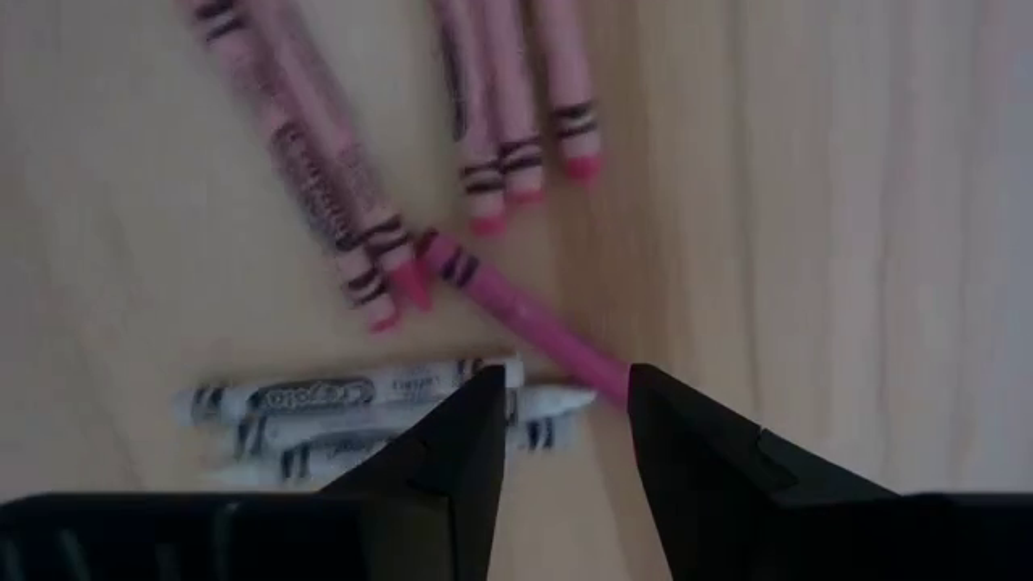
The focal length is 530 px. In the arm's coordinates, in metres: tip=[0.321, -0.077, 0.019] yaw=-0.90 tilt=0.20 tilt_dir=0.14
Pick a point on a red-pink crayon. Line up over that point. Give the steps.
Red-pink crayon: pixel (518, 312)
Spot straight below the gripper: (557, 354)
Offset right in the picture ≈ -0.010 m
Offset up in the picture ≈ 0.010 m
Picture right, in the arm's axes = (cos(yaw), sin(yaw)) = (cos(-0.90), sin(-0.90)) = (0.622, -0.783)
Picture up, in the arm's axes = (-sin(yaw), cos(yaw)) = (0.783, 0.622)
Move = offset right × picture right + offset up × picture up = -0.010 × (0.622, -0.783) + 0.010 × (0.783, 0.622) = (0.002, 0.014) m
Target = tip + move = (0.321, -0.077) + (0.002, 0.014) = (0.323, -0.063) m
Distance to move = √(0.002² + 0.014²) = 0.014 m
Lined up already (within 0.02 m)? 0.014 < 0.02, so yes
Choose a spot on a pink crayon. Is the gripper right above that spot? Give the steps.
Pink crayon: pixel (578, 136)
Spot straight below the gripper: (557, 354)
Offset right in the picture ≈ 0.003 m
Offset up in the picture ≈ 0.051 m
Picture right, in the arm's axes = (cos(yaw), sin(yaw)) = (cos(-0.90), sin(-0.90)) = (0.622, -0.783)
Picture up, in the arm's axes = (-sin(yaw), cos(yaw)) = (0.783, 0.622)
Move = offset right × picture right + offset up × picture up = 0.003 × (0.622, -0.783) + 0.051 × (0.783, 0.622) = (0.042, 0.029) m
Target = tip + move = (0.321, -0.077) + (0.042, 0.029) = (0.363, -0.048) m
Distance to move = √(0.042² + 0.029²) = 0.051 m
Lined up (within 0.02 m)? 0.051 ≥ 0.02, so no
